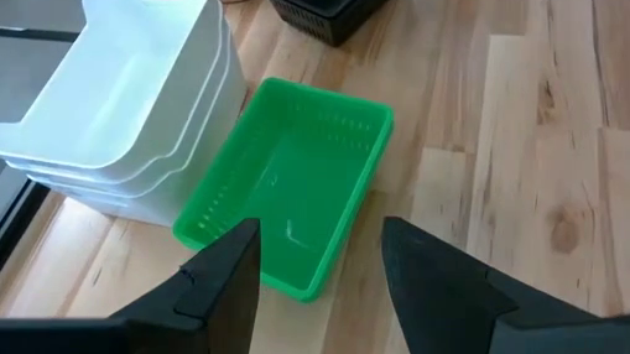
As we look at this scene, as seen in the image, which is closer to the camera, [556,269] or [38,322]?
[38,322]

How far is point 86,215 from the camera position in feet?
1.291

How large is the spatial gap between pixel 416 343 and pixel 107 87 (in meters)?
0.410

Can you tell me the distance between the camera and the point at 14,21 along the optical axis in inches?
91.41

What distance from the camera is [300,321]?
313 mm

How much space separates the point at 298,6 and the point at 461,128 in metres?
0.207

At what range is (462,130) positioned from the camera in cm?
37.2

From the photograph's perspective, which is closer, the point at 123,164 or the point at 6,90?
the point at 123,164

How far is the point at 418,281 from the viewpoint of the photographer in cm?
8.5

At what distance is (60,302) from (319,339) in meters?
0.241

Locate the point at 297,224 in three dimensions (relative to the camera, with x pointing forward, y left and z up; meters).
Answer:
(0.347, 0.016, -0.041)

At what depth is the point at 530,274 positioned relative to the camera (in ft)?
0.997

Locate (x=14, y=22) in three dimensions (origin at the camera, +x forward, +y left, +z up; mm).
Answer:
(2314, 1855, 951)

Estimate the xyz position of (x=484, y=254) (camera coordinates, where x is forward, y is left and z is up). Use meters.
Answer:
(0.316, -0.129, -0.059)

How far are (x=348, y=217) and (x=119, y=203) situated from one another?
192mm

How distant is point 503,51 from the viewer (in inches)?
16.05

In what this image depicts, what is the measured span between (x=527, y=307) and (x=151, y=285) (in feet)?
1.125

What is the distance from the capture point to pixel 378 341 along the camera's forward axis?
298 millimetres

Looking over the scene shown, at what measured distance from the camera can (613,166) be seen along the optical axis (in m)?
0.333

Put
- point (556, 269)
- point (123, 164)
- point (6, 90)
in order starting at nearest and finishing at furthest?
point (123, 164)
point (556, 269)
point (6, 90)

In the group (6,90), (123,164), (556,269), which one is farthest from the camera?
(6,90)

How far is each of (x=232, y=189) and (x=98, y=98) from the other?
7.05 inches

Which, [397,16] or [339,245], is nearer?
[339,245]
